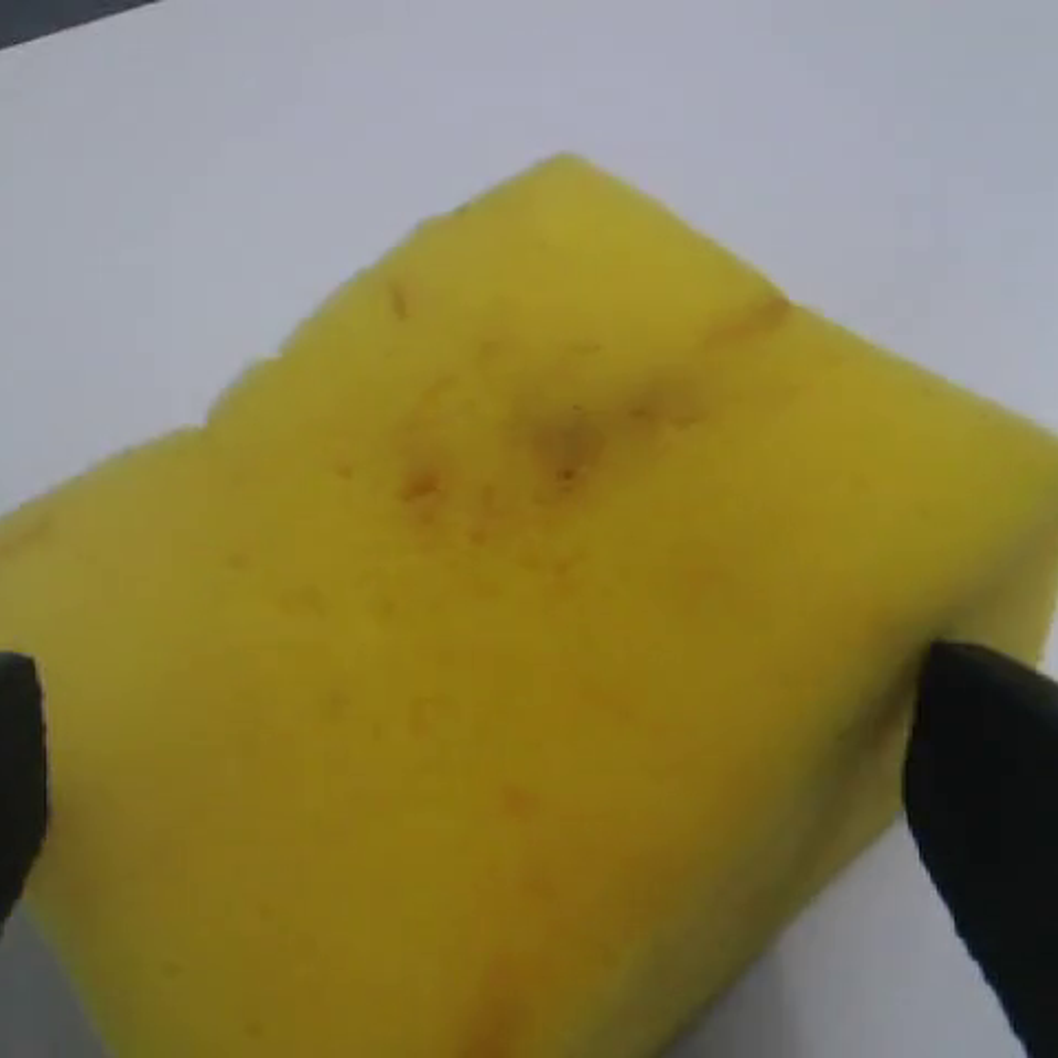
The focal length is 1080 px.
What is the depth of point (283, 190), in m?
0.285
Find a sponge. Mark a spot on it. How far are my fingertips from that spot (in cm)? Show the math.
Where the fingertips would meet: at (482, 769), depth ≈ 12.0 cm
Sponge: at (479, 666), depth ≈ 12.7 cm
Forward = object depth - fingertip depth = 12.7 - 12.0 = 0.7 cm
Right of the fingertips ≈ 0.0 cm
Down from the fingertips ≈ -1.0 cm
Distance = √(forward² + right² + down²) = √(0.7² + 0.0² + (-1.0)²) = 1.2 cm
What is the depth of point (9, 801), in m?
0.113
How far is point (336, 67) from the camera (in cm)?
31.3
